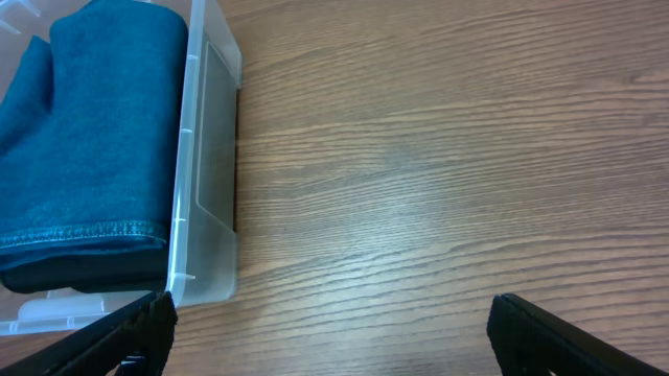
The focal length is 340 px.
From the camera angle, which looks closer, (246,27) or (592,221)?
(592,221)

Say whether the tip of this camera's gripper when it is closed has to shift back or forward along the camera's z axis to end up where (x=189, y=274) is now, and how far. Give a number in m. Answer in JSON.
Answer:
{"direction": "forward", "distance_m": 0.168}

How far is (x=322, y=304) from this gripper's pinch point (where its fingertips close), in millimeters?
274

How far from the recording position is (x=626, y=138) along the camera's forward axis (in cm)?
35.1

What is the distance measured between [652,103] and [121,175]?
21.03 inches

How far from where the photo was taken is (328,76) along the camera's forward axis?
0.449 meters

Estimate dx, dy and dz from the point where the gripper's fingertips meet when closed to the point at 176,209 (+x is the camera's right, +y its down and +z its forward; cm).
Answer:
(-12.2, -1.7, 17.1)

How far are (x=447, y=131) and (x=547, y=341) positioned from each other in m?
0.347

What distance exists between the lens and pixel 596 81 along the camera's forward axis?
1.239 feet

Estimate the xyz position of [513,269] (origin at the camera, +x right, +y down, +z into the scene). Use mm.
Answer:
(179, 82, 330)

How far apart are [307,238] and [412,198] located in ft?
0.406

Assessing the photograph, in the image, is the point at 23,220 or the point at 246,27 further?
the point at 246,27

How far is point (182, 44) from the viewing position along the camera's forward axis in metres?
0.382

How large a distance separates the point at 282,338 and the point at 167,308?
28.5 cm

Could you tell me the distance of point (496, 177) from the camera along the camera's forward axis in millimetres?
363

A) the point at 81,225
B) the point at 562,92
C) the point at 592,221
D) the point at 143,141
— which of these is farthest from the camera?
the point at 562,92

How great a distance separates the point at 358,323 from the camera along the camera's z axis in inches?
13.41

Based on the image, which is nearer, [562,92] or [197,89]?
[197,89]

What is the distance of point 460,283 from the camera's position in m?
0.335

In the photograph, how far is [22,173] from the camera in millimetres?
327

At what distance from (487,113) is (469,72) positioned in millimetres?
60

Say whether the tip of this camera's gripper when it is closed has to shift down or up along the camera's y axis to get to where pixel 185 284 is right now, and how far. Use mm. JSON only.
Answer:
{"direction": "down", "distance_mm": 40}

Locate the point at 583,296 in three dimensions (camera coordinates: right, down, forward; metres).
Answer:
(0.234, 0.102, 0.312)

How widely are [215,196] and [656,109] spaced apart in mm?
471

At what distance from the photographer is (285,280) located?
369mm

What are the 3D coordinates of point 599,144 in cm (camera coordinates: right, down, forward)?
(28.2, -4.4, 35.4)

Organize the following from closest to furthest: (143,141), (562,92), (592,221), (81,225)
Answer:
(81,225) < (143,141) < (592,221) < (562,92)
